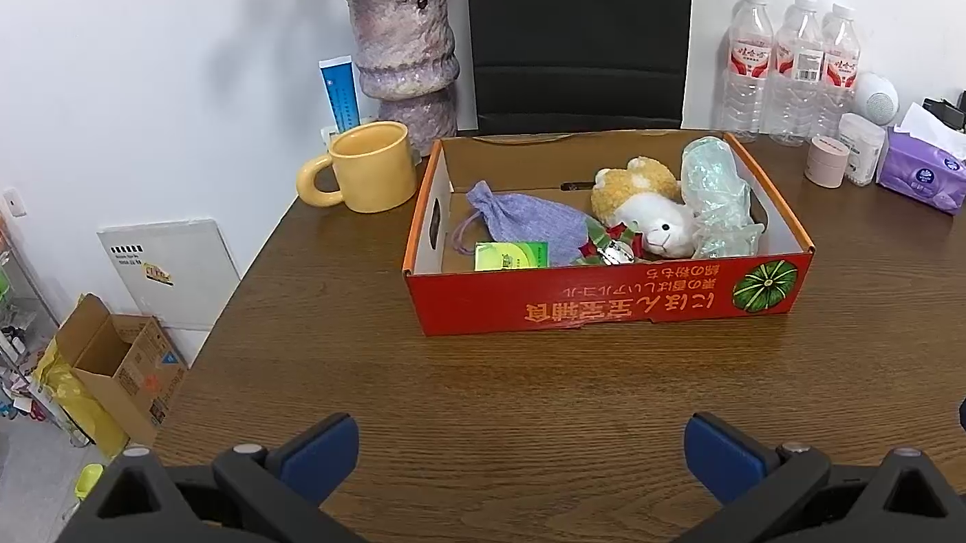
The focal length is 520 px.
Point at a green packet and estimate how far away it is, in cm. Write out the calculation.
Position in the image: (490, 255)
Edges: (475, 256), (548, 253)
Span in the image = sqrt((548 - 475)^2 + (256 - 253)^2) = 73 px
Actual span ≈ 6.5 cm
Distance from the camera = focal length * actual span / span in the image = 520 * 6.5 / 73 = 46.3 cm
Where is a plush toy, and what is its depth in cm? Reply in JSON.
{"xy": [639, 196], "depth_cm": 47.2}
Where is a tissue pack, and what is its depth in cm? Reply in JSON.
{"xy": [922, 171], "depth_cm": 52.6}
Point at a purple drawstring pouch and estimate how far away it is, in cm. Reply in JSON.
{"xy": [513, 215], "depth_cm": 50.8}
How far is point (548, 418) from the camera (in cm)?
36.0
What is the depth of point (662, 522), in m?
0.29
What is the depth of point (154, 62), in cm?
67.9
